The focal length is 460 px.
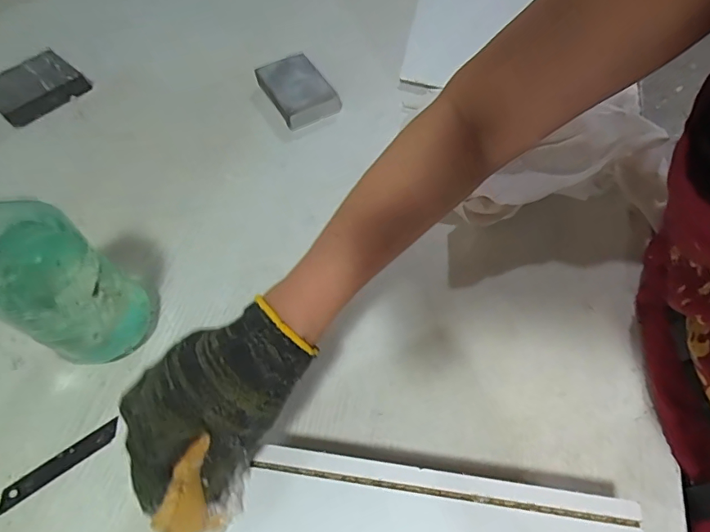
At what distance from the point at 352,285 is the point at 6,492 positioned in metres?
0.320

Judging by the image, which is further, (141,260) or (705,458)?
(141,260)

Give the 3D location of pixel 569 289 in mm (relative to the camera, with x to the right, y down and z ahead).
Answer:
(215, 24, 440)

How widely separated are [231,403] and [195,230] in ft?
0.879

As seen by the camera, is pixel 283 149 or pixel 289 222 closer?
pixel 289 222

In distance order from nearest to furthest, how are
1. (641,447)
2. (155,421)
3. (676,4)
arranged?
(676,4) < (155,421) < (641,447)

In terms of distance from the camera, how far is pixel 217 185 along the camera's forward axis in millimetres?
541

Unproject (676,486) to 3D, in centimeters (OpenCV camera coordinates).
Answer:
(26.3, 18.1, 35.1)

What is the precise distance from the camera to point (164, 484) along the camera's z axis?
310 millimetres

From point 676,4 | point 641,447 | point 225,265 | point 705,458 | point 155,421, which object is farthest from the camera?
point 225,265

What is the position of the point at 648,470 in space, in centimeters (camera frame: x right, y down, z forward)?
(24.5, 17.0, 36.1)

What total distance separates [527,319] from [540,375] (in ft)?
0.177

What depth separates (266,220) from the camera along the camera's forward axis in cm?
51.9

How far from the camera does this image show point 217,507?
312 millimetres

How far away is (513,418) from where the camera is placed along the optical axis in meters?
0.388

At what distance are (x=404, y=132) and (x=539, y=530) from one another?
29.2cm

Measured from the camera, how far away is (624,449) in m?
0.371

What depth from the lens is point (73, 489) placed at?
397mm

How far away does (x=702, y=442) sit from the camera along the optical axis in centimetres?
33.0

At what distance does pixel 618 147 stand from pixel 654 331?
0.190 metres

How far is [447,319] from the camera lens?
0.438 metres

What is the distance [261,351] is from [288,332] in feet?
0.066
